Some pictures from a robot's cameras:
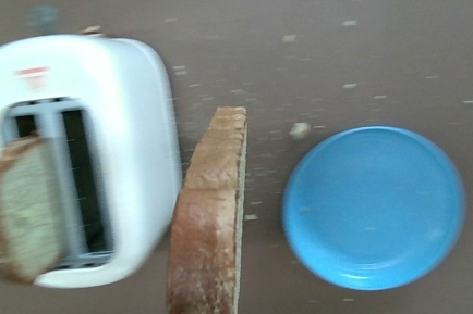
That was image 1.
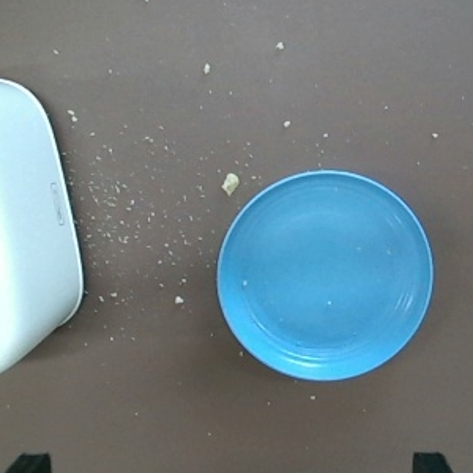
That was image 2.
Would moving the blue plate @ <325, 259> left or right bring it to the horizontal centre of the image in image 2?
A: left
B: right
A
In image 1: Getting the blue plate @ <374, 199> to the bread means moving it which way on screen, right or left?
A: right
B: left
B
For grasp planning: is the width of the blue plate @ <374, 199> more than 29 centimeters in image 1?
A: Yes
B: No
B
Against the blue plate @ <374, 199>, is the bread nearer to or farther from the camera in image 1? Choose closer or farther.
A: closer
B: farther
A
